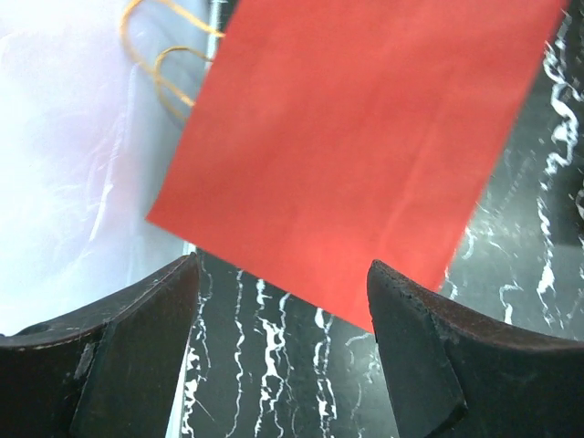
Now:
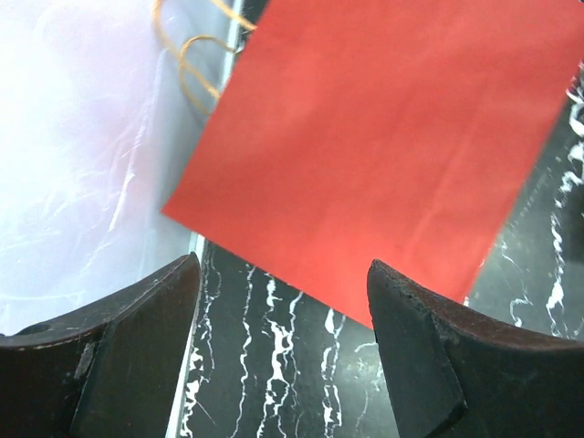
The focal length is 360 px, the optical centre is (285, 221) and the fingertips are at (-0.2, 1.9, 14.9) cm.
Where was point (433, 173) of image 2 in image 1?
[403, 165]
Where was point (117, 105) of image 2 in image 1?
[88, 121]
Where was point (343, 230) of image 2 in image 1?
[319, 227]
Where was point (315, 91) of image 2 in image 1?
[284, 92]
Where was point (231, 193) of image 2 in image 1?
[211, 198]
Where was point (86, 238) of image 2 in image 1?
[65, 248]
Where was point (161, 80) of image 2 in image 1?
[135, 93]
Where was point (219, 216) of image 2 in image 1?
[202, 220]
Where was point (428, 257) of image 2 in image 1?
[401, 248]
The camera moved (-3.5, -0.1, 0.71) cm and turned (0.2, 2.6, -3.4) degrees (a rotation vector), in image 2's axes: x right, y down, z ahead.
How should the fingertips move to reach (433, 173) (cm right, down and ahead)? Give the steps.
Match in image 1: (403, 165)
Lens distortion: small
Corrected for the turn = (403, 165) rotated by (-0.2, -2.6, 3.4) degrees = (388, 174)
Parallax in x = 388 - 433 = -45 px
Pixels from centre = 388 - 285 = 103 px
Depth = (focal length · move right - pixels from centre · move ahead) / parallax = (360 · (-3.5) - 103 · 0.71) / (-45) = (-1260 - 73.13) / (-45) = -1333.13 / (-45) = 29.6 cm
Right of the camera = (x - centre x) · depth / focal length = (433 - 285) · 29.6 / 360 = 12.2 cm
Down from the camera = (y - centre y) · depth / focal length = (173 - 221) · 29.6 / 360 = -3.9 cm
From the fingertips = (right, down, depth) - fingertips = (12.2, -3.9, 29.6) - (-0.2, 1.9, 14.9) = (12.4, -5.8, 14.7) cm
If I closed now, would that point be between the fingertips? no
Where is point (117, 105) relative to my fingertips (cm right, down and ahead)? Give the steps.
Match in image 1: (88, 121)
Lens distortion: small
Corrected for the turn = (88, 121) rotated by (-0.2, -2.6, 3.4) degrees = (73, 107)
Parallax in x = 73 - 117 = -44 px
Pixels from centre = 73 - 285 = -212 px
Depth = (focal length · move right - pixels from centre · move ahead) / parallax = (360 · (-3.5) - (-212) · 0.71) / (-44) = (-1260 - (-150.52)) / (-44) = -1109.48 / (-44) = 25.2 cm
Right of the camera ≈ -11.9 cm
Down from the camera ≈ -8.2 cm
From the fingertips = (right, down, depth) - fingertips = (-11.9, -8.2, 25.2) - (-0.2, 1.9, 14.9) = (-11.7, -10.1, 10.3) cm
If I closed now, would that point be between the fingertips? no
